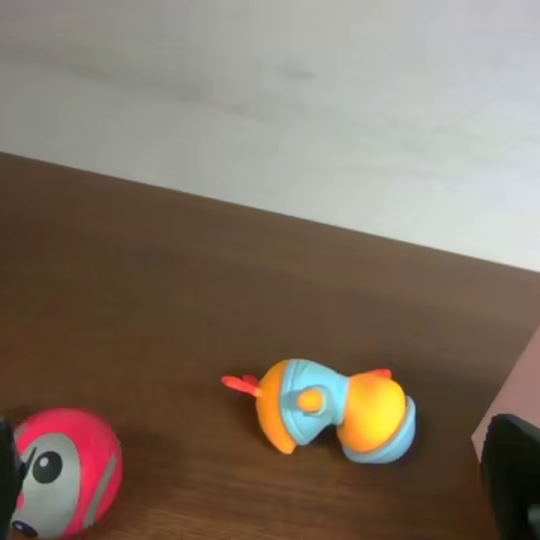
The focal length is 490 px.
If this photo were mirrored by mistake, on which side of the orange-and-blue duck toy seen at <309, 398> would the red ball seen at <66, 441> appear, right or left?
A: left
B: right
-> B
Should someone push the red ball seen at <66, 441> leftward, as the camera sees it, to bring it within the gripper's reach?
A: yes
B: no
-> B
